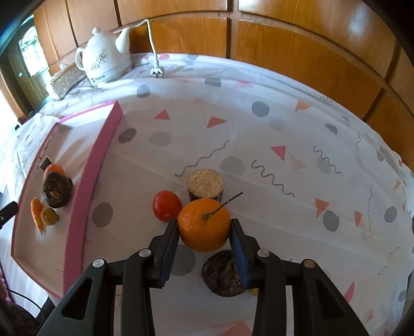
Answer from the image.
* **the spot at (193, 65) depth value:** 31.9 centimetres
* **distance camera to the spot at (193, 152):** 19.6 centimetres
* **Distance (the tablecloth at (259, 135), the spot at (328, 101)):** 23.4 centimetres
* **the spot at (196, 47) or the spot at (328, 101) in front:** the spot at (328, 101)
